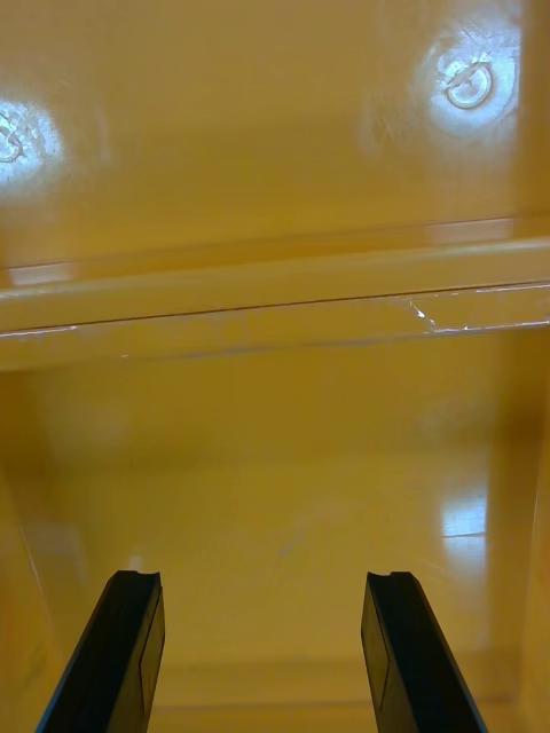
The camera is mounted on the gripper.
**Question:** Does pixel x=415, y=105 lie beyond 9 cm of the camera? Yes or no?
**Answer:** Yes

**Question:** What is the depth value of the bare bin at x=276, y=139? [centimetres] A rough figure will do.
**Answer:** Looks like 20 cm.

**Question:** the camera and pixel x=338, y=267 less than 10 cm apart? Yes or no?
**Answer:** No

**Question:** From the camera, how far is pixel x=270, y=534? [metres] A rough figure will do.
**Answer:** 0.26 m from the camera.

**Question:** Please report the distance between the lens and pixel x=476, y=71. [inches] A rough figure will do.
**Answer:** Pixel x=476, y=71 sits about 7 in away.

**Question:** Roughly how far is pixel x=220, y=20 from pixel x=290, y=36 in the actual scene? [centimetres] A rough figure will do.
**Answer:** Straight line: 3 cm.

